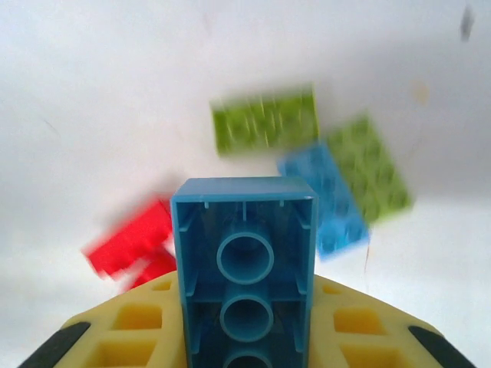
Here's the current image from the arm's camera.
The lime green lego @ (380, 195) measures 1.2 inches across.
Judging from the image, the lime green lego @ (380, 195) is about 2.3 inches long.
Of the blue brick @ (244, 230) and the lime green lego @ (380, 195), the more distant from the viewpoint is the lime green lego.
